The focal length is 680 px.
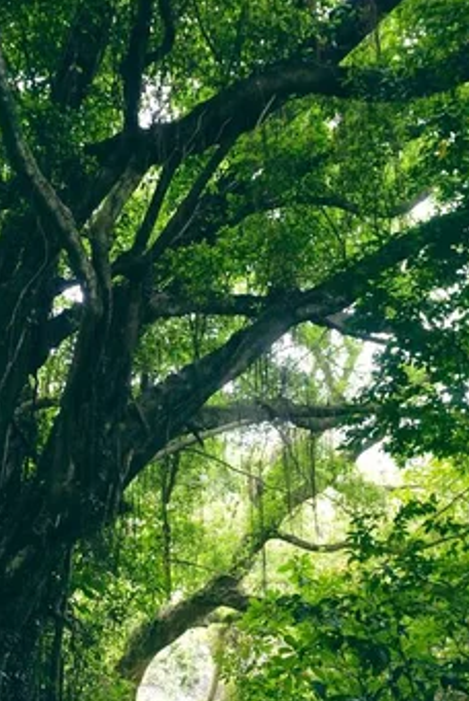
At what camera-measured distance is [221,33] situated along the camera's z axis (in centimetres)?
490

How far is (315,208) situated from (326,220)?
174 millimetres

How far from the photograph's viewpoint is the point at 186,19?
491 cm

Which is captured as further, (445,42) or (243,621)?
(445,42)

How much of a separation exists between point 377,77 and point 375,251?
1174mm

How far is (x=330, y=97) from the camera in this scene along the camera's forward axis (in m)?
5.20

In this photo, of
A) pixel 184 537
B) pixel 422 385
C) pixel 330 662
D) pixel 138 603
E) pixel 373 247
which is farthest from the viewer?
pixel 184 537

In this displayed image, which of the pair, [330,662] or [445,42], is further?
[445,42]

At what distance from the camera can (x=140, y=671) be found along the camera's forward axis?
33.8 feet

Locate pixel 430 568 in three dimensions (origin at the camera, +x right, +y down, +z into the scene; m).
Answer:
(0.92, 1.02, 3.13)

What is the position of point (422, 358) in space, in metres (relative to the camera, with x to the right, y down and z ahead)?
(1.18, 0.06, 4.29)

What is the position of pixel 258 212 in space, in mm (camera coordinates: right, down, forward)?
(192, -1119, 5691)

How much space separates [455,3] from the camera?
451 cm

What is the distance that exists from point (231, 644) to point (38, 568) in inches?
297

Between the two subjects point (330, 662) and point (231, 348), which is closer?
point (330, 662)

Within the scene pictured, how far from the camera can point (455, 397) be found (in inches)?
162

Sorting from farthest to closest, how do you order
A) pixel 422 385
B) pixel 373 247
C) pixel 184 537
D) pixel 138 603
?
pixel 184 537 → pixel 138 603 → pixel 373 247 → pixel 422 385

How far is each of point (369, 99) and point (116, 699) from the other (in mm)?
7359

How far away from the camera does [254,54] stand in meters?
4.88

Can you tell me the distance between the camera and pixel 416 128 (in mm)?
4784

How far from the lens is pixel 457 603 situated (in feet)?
9.37

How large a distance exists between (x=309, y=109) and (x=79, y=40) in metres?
1.95

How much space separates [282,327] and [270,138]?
1.49 meters
